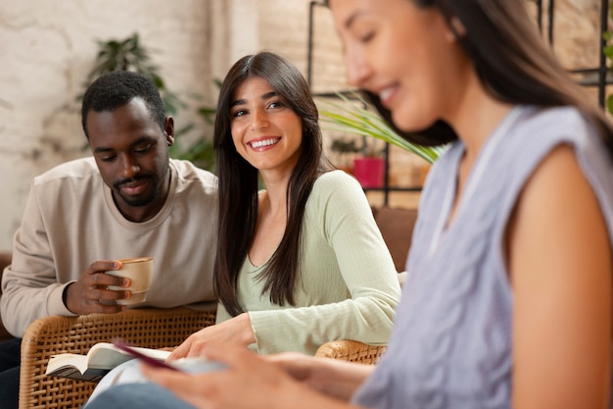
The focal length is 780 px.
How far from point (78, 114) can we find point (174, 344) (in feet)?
9.86

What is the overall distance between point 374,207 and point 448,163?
184 centimetres

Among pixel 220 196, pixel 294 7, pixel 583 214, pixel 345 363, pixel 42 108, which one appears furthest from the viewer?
pixel 294 7

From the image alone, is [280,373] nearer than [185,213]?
Yes

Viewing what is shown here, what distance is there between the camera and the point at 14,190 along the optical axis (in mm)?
4582

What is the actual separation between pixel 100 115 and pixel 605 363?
1639 millimetres

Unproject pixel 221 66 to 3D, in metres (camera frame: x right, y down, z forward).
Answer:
(-0.58, -0.95, 5.36)

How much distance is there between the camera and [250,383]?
0.73 m

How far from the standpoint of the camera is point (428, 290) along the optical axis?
2.65 feet

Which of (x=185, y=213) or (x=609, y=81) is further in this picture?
(x=609, y=81)

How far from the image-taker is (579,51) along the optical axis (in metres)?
6.99

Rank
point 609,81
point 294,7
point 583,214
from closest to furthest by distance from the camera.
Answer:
point 583,214 < point 609,81 < point 294,7

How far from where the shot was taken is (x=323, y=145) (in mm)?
1980

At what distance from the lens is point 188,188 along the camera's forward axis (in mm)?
2209

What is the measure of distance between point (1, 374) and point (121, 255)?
44 cm

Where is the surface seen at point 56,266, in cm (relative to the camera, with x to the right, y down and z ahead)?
(-68, 17, 212)

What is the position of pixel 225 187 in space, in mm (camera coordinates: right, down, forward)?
(-209, -43, 2021)

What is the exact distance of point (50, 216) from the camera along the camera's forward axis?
211 cm

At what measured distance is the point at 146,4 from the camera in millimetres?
5113

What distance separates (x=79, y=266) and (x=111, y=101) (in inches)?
18.2

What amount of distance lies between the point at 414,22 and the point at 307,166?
3.80ft

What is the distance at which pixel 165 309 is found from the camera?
2.17 metres

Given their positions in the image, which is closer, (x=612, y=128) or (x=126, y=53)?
(x=612, y=128)
